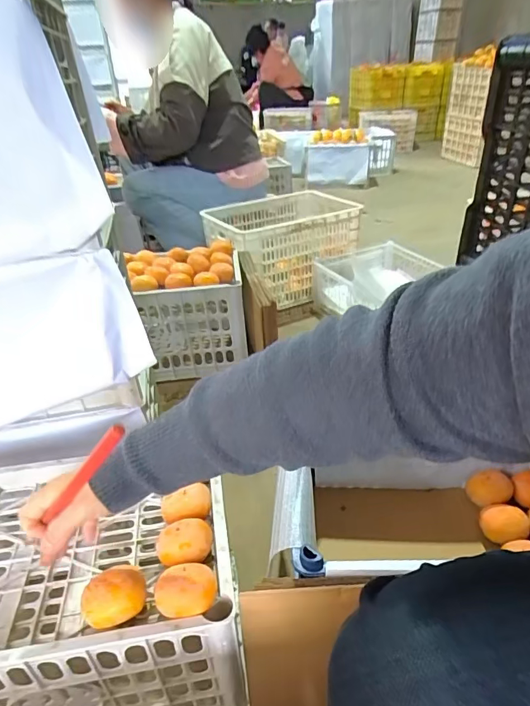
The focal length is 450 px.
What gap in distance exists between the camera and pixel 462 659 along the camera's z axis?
0.197 m

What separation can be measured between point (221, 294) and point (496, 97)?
26.86 inches

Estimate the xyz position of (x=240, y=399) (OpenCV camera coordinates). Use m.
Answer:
(-0.018, 0.038, 0.339)

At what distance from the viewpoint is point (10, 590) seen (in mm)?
474

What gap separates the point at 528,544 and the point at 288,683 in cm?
39.1

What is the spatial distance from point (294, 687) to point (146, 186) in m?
1.825

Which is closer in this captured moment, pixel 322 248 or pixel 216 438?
pixel 216 438

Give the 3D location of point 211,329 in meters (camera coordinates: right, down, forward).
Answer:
(-0.144, -0.051, 1.275)

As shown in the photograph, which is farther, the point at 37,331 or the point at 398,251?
the point at 398,251

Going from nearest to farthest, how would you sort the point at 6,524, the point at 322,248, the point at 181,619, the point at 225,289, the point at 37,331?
the point at 181,619 → the point at 6,524 → the point at 37,331 → the point at 225,289 → the point at 322,248

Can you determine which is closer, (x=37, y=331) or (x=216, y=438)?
(x=216, y=438)

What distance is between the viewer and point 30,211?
0.594 m

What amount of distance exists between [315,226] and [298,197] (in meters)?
0.400

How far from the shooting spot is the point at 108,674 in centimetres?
42.2

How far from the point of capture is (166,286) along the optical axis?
1.170 meters

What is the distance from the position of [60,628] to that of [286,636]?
0.772 ft

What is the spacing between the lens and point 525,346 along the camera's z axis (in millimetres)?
185

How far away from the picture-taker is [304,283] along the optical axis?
1.696 m

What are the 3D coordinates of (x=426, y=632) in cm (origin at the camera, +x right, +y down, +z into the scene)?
(8.4, 14.6, 20.8)

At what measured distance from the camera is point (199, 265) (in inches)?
50.81

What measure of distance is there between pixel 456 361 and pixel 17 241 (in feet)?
1.884

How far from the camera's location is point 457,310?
0.229 m

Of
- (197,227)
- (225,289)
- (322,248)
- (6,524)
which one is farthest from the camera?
(197,227)
